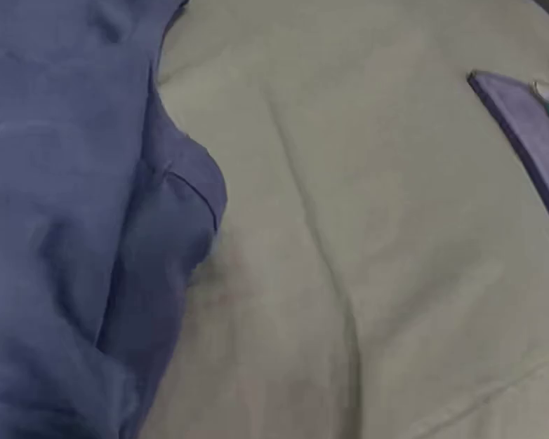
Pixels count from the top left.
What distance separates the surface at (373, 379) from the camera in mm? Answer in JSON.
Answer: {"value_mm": 135}
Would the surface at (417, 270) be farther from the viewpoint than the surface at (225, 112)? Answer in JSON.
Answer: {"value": false}
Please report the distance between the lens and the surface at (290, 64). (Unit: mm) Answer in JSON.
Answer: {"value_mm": 232}
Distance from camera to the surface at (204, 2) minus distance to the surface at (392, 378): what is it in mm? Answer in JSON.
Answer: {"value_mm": 127}
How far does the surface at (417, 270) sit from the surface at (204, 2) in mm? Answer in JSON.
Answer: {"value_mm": 224}
